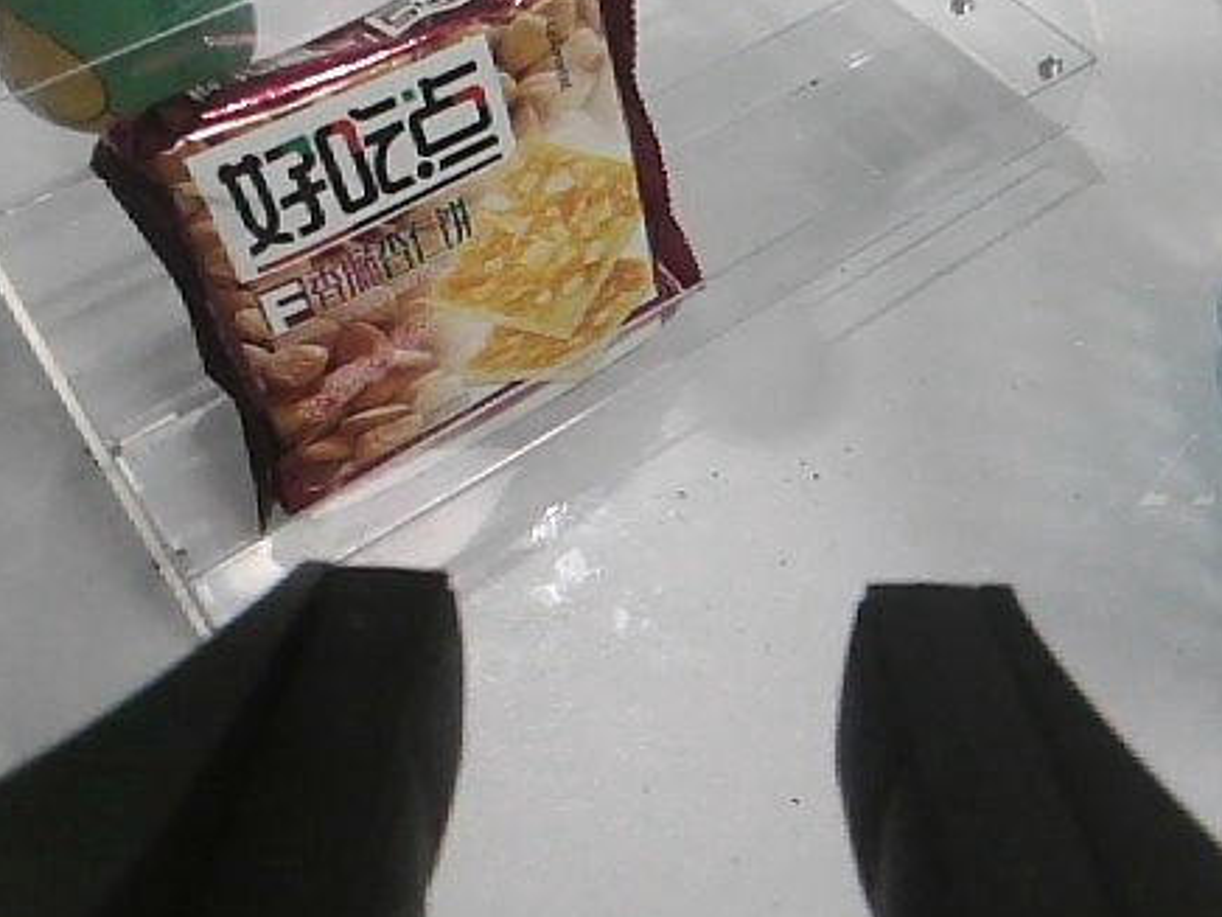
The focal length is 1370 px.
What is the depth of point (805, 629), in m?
0.380
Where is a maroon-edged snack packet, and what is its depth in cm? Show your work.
Position in the image: (410, 217)
Edge pixels: (192, 324), (642, 108)
Span in the image = √((642 - 192)² + (324 - 108)²) = 499 px
Real span ≈ 13.4 cm
Distance = focal length · real span / span in the image = 1370 · 13.4 / 499 = 36.8 cm
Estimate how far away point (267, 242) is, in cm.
33.0
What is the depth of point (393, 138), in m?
0.338
